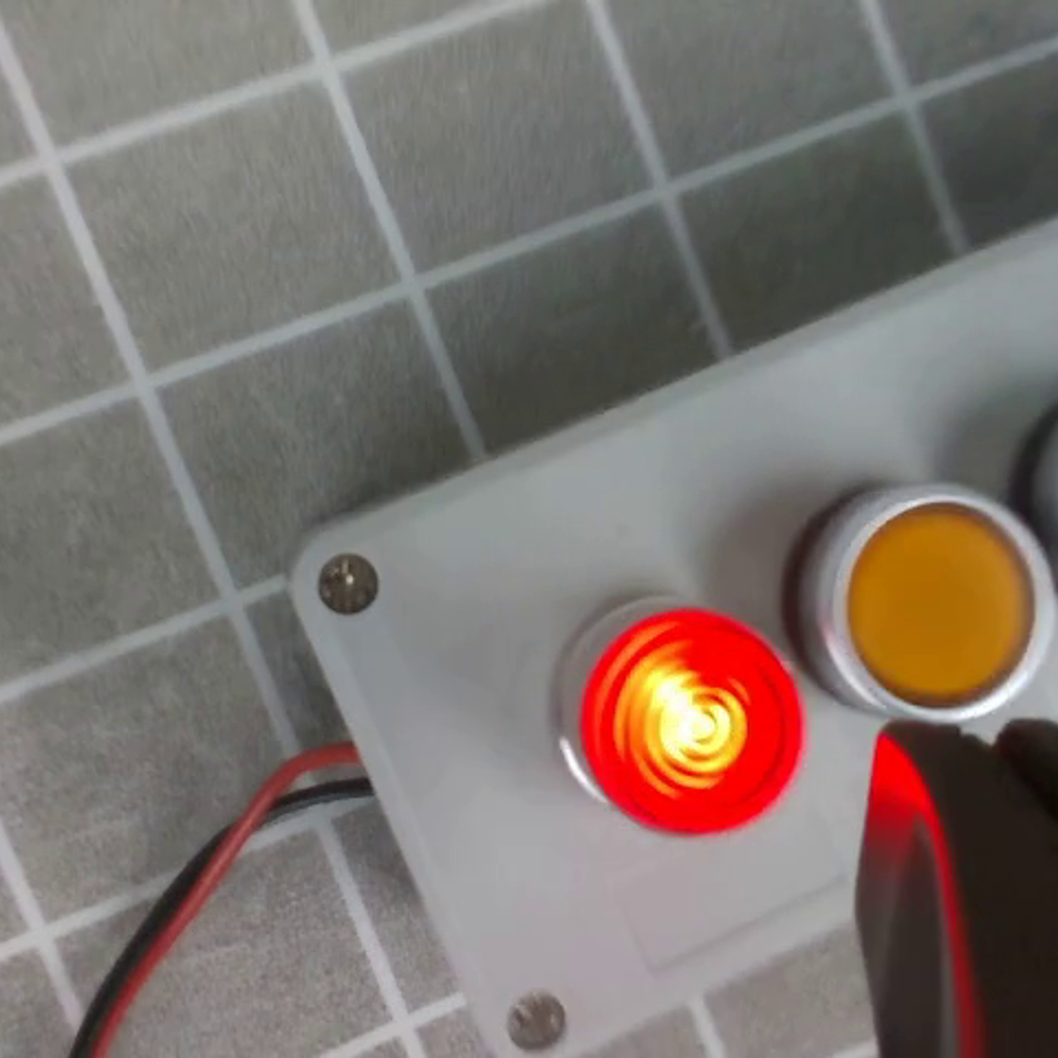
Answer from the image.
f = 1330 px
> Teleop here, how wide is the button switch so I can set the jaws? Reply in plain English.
The button switch has a width of 2.6 centimeters.
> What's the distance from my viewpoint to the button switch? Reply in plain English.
Relative to the camera, the button switch sits at a depth of 14.6 centimeters.
